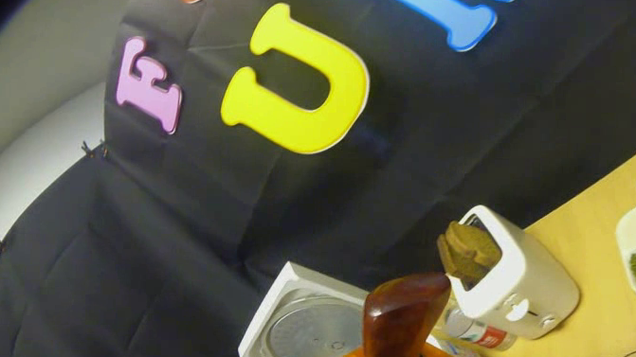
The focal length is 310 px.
Out of the small bottle near (468, 332) and the holder near (527, 283), the one further from the camera is the small bottle.
The distance of the holder near (527, 283) from point (221, 58) is about 74 centimetres.
In the comparison between the wooden spoon near (398, 324) and point (379, 137), the closer to the camera is the wooden spoon near (398, 324).
The lid near (300, 334) has a depth from the camera of 39 centimetres.
Ranking point (221, 58) and point (535, 121) by depth, the farther comes out as point (221, 58).
Between point (595, 278) and point (469, 80), the one closer to the camera is point (595, 278).
From the viewpoint of this photo, point (475, 96) is 47 centimetres away.
